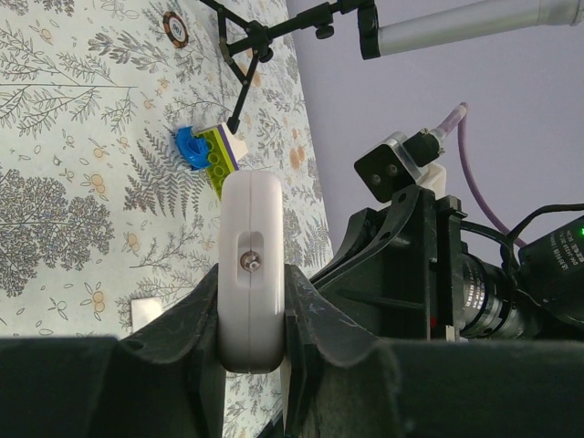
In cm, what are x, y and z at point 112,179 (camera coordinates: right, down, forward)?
(-15.6, -3.4, 33.0)

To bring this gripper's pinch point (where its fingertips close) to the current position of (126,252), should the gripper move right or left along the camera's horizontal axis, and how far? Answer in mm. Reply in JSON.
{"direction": "left", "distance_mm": 132}

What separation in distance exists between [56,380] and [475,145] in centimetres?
79.0

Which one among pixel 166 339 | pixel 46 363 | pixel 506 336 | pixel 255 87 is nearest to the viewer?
pixel 46 363

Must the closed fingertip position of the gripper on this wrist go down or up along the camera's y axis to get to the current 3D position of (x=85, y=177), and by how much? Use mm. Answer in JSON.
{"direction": "up", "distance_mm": 54}

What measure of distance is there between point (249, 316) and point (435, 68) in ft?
2.470

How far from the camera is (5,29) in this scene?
26.3cm

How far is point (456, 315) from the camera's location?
0.225 m

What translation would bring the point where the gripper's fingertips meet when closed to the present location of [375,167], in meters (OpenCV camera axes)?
(0.075, -0.059, 0.151)

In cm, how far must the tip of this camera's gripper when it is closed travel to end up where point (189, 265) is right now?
27.6

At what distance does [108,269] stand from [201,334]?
26.5cm

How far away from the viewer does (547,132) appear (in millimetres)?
682

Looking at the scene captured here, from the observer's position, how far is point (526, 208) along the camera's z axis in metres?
0.708

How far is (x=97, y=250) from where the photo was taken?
30.5 centimetres

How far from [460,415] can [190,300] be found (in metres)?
0.083

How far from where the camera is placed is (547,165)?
68.9 cm

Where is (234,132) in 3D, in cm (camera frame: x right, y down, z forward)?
(-7.5, -11.1, 50.5)

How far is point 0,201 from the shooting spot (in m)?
0.242

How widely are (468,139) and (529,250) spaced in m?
0.515

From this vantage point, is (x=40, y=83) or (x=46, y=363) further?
(x=40, y=83)

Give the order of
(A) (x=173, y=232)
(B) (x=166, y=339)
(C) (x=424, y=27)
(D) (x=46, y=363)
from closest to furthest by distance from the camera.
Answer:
(D) (x=46, y=363)
(B) (x=166, y=339)
(A) (x=173, y=232)
(C) (x=424, y=27)

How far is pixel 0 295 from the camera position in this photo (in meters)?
0.234

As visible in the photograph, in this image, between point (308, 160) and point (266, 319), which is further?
point (308, 160)

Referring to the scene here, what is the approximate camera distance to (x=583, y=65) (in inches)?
25.71

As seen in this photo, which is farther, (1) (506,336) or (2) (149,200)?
(2) (149,200)

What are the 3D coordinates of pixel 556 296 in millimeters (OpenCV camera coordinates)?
(162, 48, 250)

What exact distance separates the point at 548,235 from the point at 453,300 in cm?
9.0
